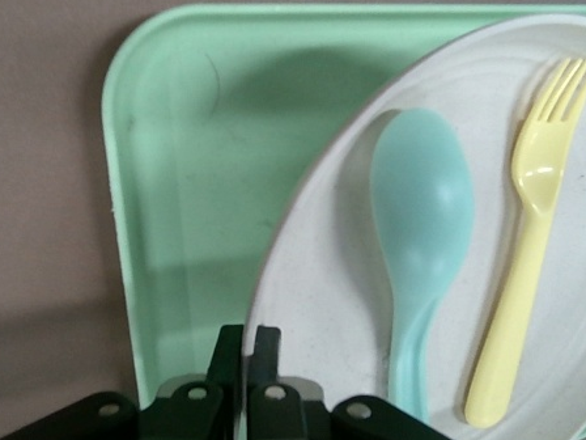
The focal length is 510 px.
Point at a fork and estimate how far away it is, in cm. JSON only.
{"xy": [542, 148], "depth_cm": 18.3}
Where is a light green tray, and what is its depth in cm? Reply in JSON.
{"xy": [228, 97], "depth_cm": 18.6}
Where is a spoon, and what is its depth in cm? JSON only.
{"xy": [420, 178], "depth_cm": 15.6}
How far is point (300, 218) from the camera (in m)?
0.155
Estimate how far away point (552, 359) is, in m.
0.217
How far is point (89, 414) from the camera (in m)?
0.108
